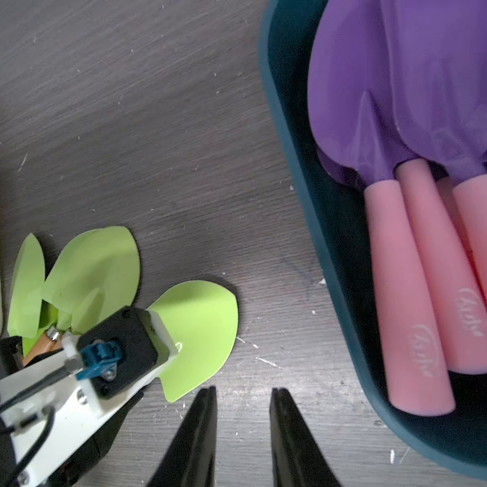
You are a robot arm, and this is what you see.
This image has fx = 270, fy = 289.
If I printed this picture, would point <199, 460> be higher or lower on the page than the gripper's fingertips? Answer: lower
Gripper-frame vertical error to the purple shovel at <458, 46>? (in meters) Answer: 0.110 meters up
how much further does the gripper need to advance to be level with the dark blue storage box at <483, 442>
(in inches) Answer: 0.5 inches
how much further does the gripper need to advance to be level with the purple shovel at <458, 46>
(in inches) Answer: 3.8 inches
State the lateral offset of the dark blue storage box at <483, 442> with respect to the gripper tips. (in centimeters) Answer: 10.6 centimeters right
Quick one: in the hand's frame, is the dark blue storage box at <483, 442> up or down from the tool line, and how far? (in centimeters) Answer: 4.2 centimeters down
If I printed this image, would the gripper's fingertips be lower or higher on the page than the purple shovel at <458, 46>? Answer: lower
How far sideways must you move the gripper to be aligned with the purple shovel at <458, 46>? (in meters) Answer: 0.101 meters right
